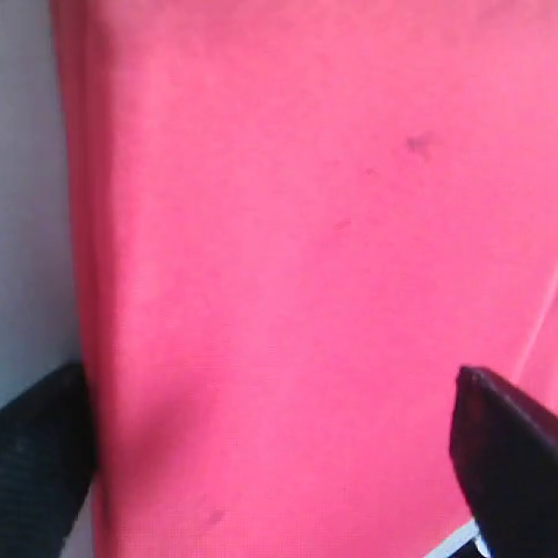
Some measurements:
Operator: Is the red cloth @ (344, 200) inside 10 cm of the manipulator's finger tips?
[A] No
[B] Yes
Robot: [B] Yes
